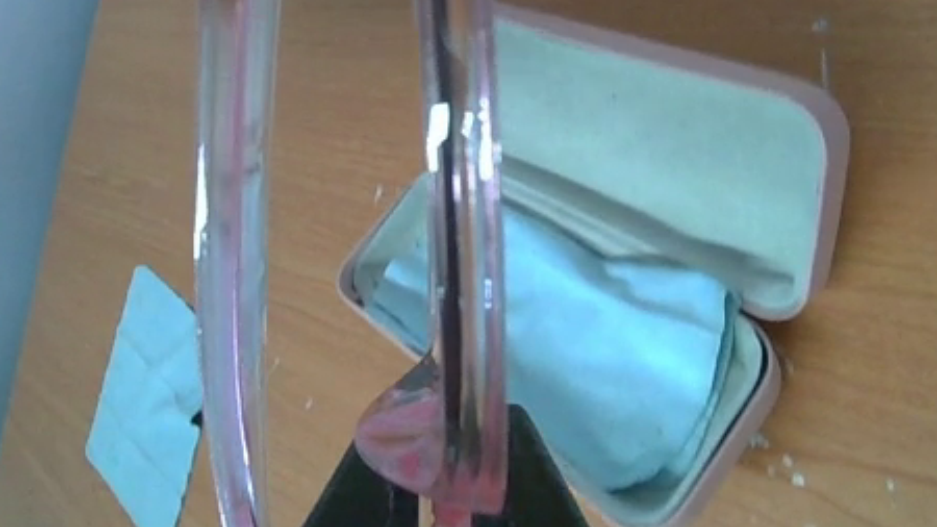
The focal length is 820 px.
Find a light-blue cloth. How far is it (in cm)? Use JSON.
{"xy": [146, 436], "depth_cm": 50.3}
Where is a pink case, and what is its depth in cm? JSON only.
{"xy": [688, 69], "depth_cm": 22.7}
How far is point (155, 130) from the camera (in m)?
0.571
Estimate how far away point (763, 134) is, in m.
0.219
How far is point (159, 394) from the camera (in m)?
0.499
